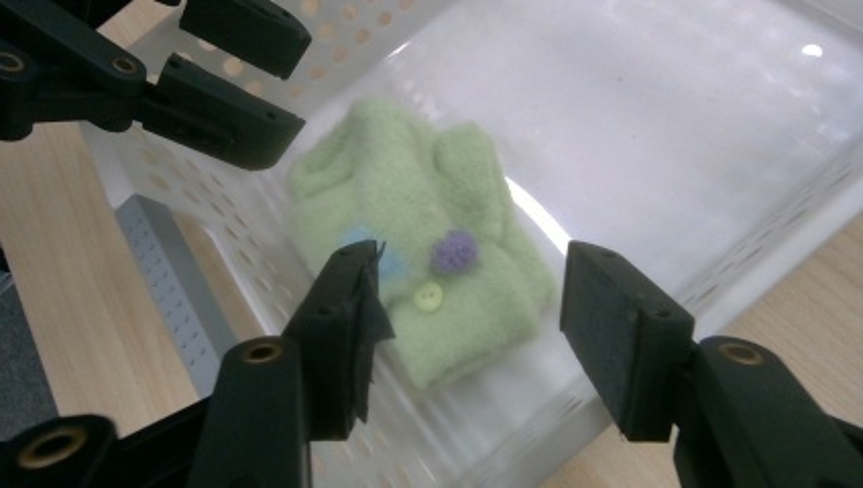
<question>If the white basket at pixel x=666, y=110 must end up exactly halfway across the photo, which way does it travel, left or right?
a: right
b: left</question>
<answer>b: left</answer>
<question>Would the white basket at pixel x=666, y=110 mostly fit inside a crop of the image's right half?
a: yes
b: no</question>
<answer>a: yes</answer>
